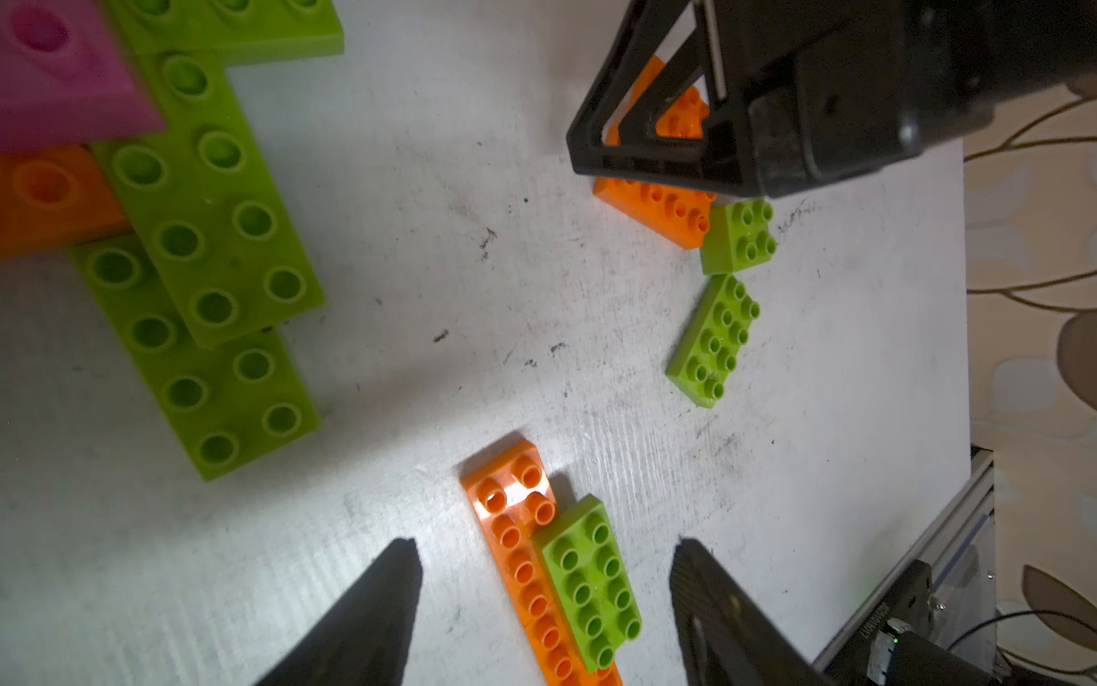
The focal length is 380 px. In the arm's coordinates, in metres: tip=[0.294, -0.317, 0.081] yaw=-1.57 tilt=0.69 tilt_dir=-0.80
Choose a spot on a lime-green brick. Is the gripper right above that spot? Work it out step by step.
Lime-green brick: at (573, 544)
Where the gripper would land: (470, 485)
Error right in the picture ≈ 0.039 m
Error up in the picture ≈ -0.026 m
Picture right, in the arm's axes = (cos(yaw), sin(yaw)) = (cos(-1.57), sin(-1.57)) = (0.001, -1.000)
Picture up, in the arm's axes = (-sin(yaw), cos(yaw)) = (1.000, 0.001)
Move = error right · picture right + error up · picture up = 0.039 · (0.001, -1.000) + (-0.026) · (1.000, 0.001) = (-0.026, -0.039) m
New position = tip + move = (0.294, -0.317) + (-0.026, -0.039) = (0.268, -0.356) m
Length of the move = √((-0.026)² + (-0.039)²) = 0.047 m
Lined up (within 0.02 m)? 0.047 ≥ 0.02, so no
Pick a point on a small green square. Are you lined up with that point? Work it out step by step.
Small green square: at (737, 246)
Where the gripper would land: (470, 485)
Error right in the picture ≈ 0.132 m
Error up in the picture ≈ 0.095 m
Picture right, in the arm's axes = (cos(yaw), sin(yaw)) = (cos(-1.57), sin(-1.57)) = (0.001, -1.000)
Picture up, in the arm's axes = (-sin(yaw), cos(yaw)) = (1.000, 0.001)
Move = error right · picture right + error up · picture up = 0.132 · (0.001, -1.000) + 0.095 · (1.000, 0.001) = (0.095, -0.132) m
New position = tip + move = (0.294, -0.317) + (0.095, -0.132) = (0.389, -0.449) m
Length of the move = √(0.095² + (-0.132)²) = 0.163 m
Lined up (within 0.02 m)? 0.163 ≥ 0.02, so no
